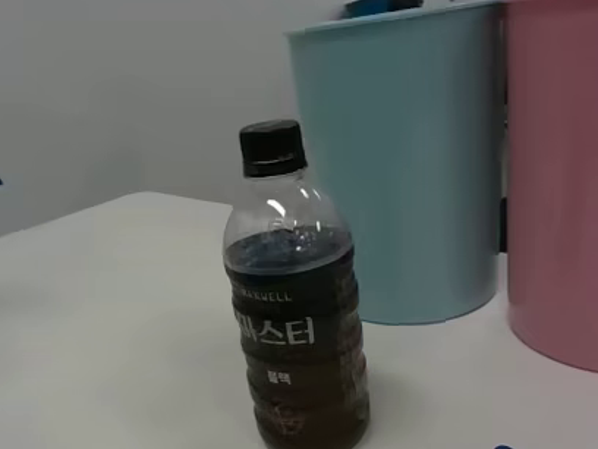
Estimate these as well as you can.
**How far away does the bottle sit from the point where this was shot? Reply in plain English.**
The z-distance from the camera to the bottle is 10.8 inches.

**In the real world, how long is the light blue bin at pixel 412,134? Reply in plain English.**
The longest side of the light blue bin at pixel 412,134 is approximately 8.7 inches.

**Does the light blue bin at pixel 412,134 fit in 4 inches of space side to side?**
No

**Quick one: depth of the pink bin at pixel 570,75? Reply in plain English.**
The pink bin at pixel 570,75 has a depth from the camera of 11.9 inches.

